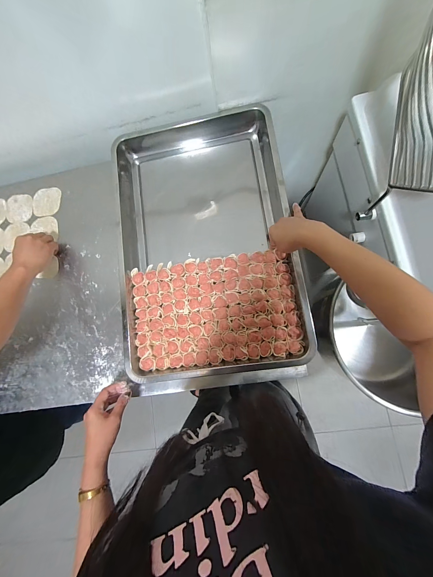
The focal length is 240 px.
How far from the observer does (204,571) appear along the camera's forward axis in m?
0.160

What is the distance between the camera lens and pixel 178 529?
190 mm

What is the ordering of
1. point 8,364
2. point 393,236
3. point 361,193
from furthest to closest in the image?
1. point 8,364
2. point 361,193
3. point 393,236

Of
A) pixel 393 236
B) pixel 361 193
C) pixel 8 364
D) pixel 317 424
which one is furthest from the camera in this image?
pixel 317 424

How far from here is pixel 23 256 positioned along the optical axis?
499mm

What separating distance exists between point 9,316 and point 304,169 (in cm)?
92.9

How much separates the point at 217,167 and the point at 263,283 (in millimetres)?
317

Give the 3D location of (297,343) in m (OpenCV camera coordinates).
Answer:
(0.162, 0.110, 0.475)

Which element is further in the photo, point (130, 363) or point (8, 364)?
point (8, 364)

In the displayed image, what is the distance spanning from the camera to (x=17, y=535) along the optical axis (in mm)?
1403

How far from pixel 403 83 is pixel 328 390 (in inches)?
45.82

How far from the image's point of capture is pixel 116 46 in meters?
0.444

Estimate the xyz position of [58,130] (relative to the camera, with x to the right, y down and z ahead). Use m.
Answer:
(-0.386, -0.386, 0.578)

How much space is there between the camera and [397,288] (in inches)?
11.24

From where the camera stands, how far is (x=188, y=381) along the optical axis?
1.696 ft

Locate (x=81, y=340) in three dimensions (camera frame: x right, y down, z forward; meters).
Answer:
(-0.324, 0.126, 0.565)

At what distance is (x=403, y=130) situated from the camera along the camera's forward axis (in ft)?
1.133

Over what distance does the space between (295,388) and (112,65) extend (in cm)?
137.5

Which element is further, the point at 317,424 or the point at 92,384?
the point at 317,424

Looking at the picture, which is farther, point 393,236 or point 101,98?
point 101,98

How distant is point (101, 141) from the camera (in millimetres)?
591

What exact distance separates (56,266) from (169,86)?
1.658 feet

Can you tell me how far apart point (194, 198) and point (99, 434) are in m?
0.534
